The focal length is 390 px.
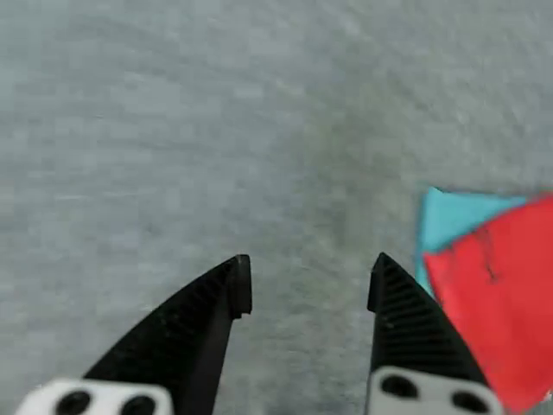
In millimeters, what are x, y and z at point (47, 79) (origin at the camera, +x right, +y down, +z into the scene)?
(-138, -77, 248)

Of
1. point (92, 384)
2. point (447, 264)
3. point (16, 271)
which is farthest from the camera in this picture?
point (447, 264)

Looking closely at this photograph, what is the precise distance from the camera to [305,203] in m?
0.283

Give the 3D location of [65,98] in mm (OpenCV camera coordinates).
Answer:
(-127, -65, 249)

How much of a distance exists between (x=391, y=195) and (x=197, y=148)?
0.495 ft

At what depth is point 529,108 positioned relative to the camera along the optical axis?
34.7 centimetres

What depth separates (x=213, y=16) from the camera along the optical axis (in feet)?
0.916

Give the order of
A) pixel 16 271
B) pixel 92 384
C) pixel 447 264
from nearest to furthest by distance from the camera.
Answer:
pixel 92 384 < pixel 16 271 < pixel 447 264

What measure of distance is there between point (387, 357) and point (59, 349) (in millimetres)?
219

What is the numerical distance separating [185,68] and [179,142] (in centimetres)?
5.2

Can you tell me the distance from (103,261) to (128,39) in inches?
5.77

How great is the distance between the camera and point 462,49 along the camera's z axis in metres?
0.334

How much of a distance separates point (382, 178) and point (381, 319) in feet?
0.714

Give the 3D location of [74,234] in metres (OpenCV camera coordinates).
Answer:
(-0.118, 0.020, 0.243)

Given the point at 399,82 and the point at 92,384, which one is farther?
the point at 399,82

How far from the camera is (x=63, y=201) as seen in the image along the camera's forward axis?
0.797 ft

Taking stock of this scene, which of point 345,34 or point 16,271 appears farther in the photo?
point 345,34

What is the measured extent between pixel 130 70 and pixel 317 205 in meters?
0.158

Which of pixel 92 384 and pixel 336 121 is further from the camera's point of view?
pixel 336 121

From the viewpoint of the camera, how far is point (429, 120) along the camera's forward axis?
0.319m

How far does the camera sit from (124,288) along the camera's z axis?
24.7 cm

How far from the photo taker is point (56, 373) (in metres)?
0.233

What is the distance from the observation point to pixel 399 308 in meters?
0.102
